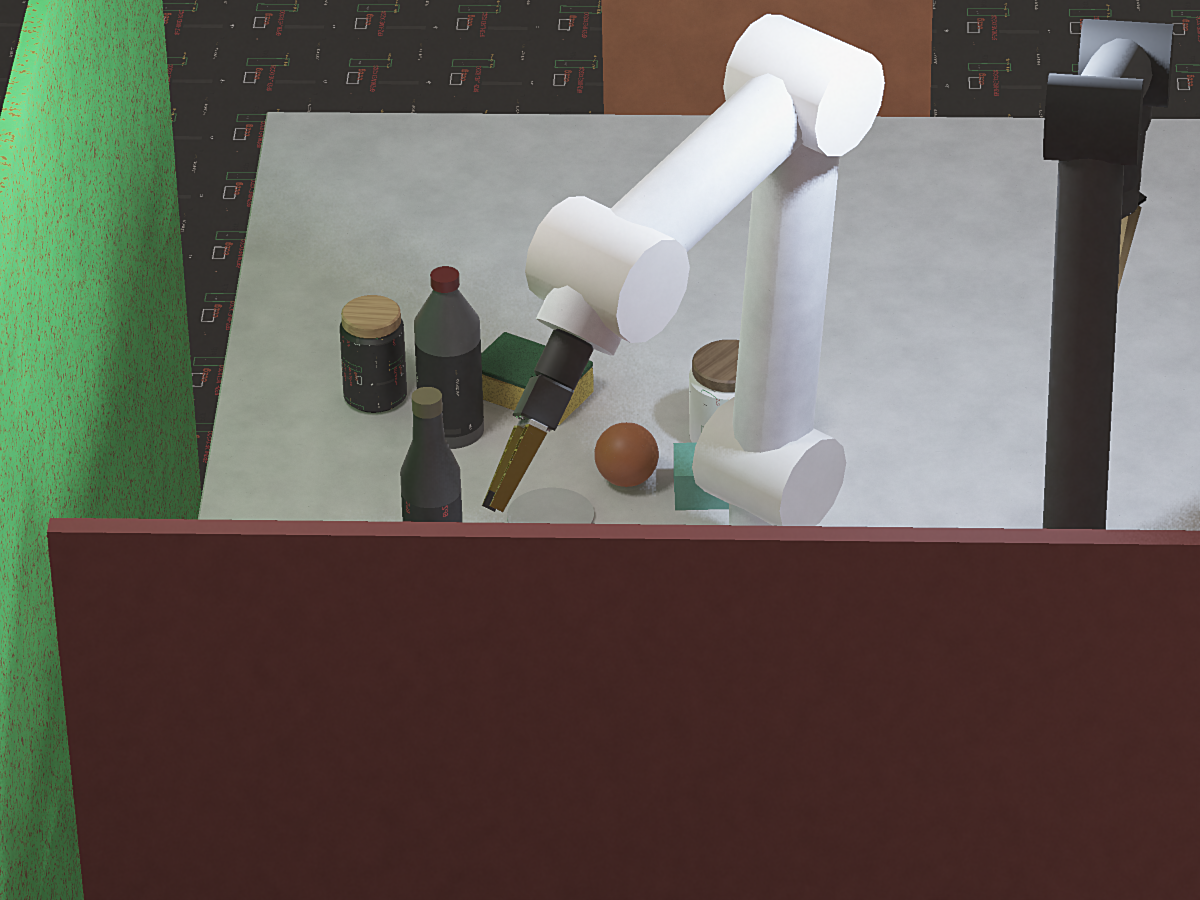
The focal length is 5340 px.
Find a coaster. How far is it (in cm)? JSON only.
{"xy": [551, 507], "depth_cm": 548.1}
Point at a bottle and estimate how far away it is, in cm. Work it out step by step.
Location: (451, 357)
Opposite edges: (415, 358), (480, 356)
Size in pixels = sqrt((480 - 415)**2 + (358 - 356)**2) = 65 px
Physical size ~ 6.7 cm
Distance = focal length * physical size / size in pixels = 5340 * 6.7 / 65 = 550.4 cm
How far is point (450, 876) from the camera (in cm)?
472.1
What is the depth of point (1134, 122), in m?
4.737
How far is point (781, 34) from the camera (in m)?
5.051
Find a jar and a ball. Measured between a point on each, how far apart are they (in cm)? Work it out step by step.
Jar: pixel (373, 354), depth ~ 557.4 cm
Ball: pixel (626, 454), depth ~ 546.9 cm
Offset in the image plane ~ 28.3 cm
Depth offset = 557.4 - 546.9 = 10.5 cm
Total distance = sqrt(offset in the image plane**2 + depth offset**2) = sqrt(28.3**2 + 10.5**2) = 30.2 cm
